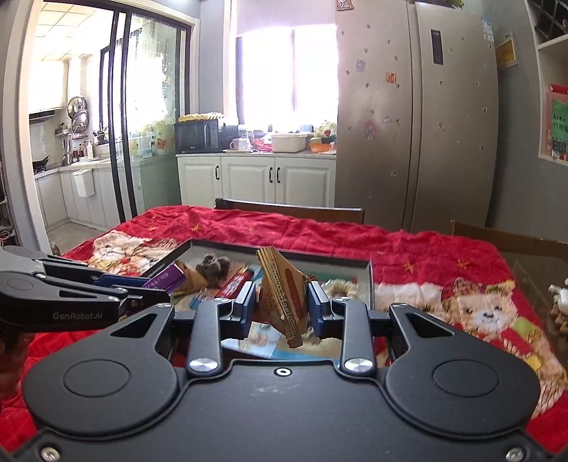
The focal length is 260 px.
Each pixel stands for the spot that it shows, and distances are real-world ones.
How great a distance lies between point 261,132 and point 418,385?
2.262 m

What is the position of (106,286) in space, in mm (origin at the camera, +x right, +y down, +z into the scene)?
(-140, 50, 173)

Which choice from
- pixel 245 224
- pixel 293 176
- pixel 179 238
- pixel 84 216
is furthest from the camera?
pixel 84 216

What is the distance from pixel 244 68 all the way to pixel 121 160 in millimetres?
1376

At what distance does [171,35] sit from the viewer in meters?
1.886

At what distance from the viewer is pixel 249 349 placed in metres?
0.273

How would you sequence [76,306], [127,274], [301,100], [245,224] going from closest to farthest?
[76,306] → [127,274] → [245,224] → [301,100]

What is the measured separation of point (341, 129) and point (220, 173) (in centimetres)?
108.3

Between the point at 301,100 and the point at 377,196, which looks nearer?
the point at 377,196

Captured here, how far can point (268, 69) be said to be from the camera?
210.5cm

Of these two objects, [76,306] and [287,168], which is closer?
[76,306]

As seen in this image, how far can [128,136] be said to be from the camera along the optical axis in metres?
1.701

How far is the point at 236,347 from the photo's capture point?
0.907ft

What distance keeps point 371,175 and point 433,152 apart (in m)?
0.366

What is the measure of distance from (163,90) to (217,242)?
7.209 feet

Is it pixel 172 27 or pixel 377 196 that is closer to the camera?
pixel 377 196

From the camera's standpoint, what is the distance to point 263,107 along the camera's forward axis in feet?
7.338

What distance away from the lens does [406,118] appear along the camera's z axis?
116.5cm

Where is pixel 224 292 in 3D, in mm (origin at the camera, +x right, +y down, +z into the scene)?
(-81, 97, 358)

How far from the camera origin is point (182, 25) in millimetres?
1884

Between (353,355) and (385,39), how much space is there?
1479mm

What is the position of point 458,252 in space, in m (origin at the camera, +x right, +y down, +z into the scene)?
(0.369, 0.061, 0.461)

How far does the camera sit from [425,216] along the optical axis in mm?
1287
